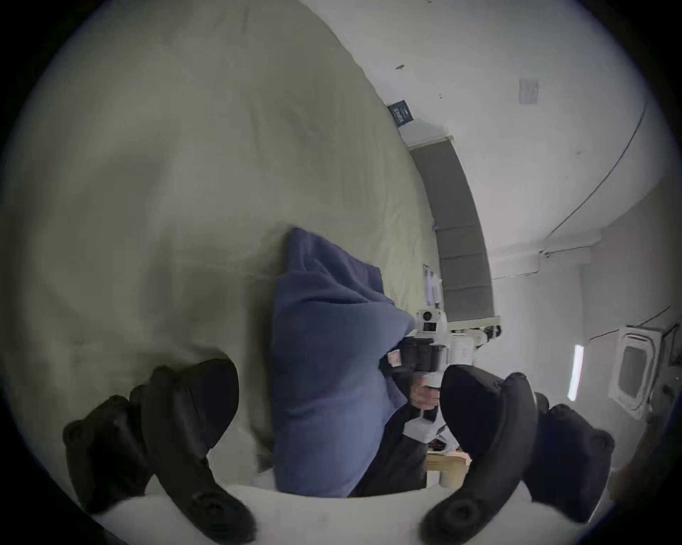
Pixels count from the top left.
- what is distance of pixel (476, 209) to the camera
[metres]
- 0.90 meters
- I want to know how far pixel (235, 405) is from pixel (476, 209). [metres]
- 1.21 meters
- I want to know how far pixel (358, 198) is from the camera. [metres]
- 0.25 meters
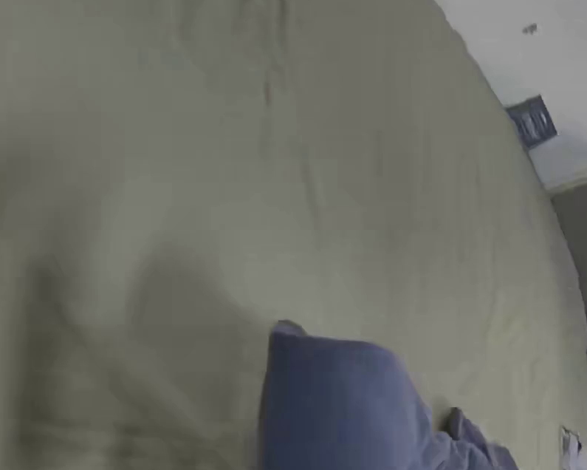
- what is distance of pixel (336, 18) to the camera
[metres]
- 0.36 meters
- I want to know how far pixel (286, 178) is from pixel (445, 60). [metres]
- 0.57 meters
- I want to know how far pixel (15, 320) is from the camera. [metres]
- 0.11 meters
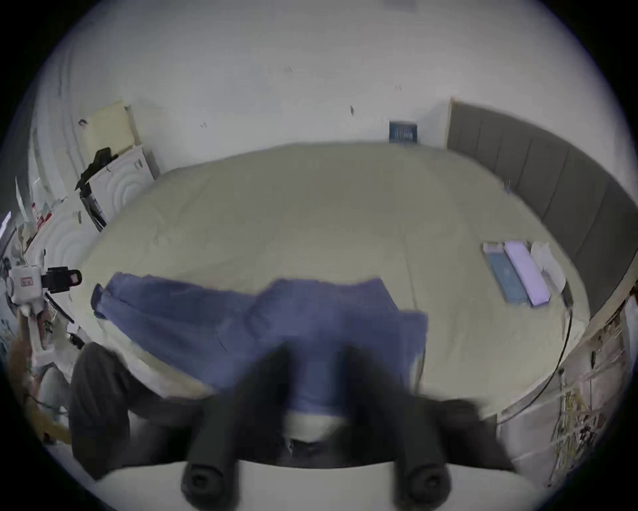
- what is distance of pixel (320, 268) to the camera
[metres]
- 0.31 meters
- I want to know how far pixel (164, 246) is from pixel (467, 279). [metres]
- 0.69 meters
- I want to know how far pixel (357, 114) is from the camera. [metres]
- 0.87 meters
